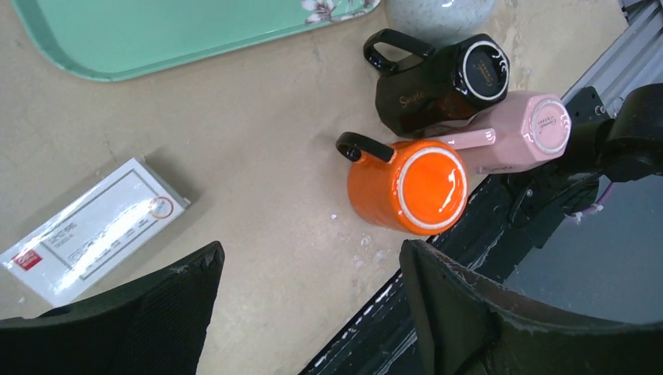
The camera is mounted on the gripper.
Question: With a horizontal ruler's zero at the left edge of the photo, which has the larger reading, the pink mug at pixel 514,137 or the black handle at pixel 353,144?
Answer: the pink mug

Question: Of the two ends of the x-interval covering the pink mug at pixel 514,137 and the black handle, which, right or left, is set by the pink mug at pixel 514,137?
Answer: right

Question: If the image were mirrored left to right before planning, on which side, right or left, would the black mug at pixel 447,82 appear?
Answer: left

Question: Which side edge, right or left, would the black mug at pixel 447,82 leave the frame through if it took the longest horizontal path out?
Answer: left

